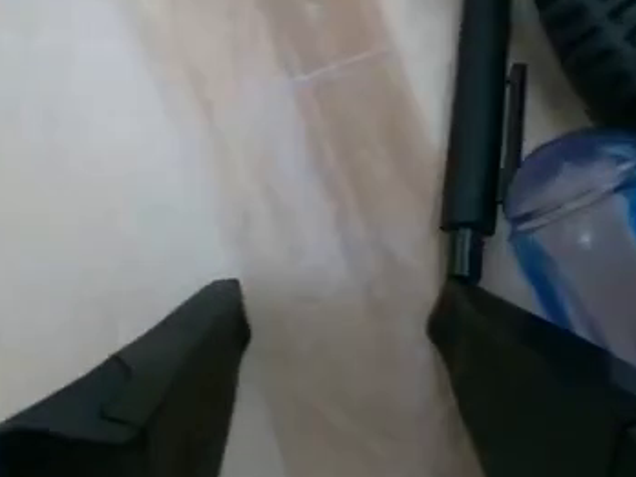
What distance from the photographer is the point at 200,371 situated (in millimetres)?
76

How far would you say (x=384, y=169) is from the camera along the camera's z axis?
0.372 ft

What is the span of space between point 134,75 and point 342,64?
4.2cm

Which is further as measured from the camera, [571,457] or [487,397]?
[487,397]

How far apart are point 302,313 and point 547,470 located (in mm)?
49

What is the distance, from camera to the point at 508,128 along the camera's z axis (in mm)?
112

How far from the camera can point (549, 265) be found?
0.09 meters

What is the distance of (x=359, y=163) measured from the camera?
4.46 inches

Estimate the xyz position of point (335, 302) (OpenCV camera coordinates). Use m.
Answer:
(0.003, 0.012, 0.110)

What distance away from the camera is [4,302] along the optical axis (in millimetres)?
112

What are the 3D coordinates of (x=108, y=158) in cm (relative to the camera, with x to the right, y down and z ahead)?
(-4.2, -1.6, 11.4)

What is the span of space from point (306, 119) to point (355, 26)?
22 millimetres

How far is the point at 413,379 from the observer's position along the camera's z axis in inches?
4.28

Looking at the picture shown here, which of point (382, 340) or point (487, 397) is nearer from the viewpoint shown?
point (487, 397)

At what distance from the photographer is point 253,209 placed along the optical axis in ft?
0.37

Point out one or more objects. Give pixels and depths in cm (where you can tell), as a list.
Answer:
- black pen (483,95): 10.7 cm
- clear blue handle (631,262)

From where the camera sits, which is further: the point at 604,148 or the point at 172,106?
the point at 172,106

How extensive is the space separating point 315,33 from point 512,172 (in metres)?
0.05
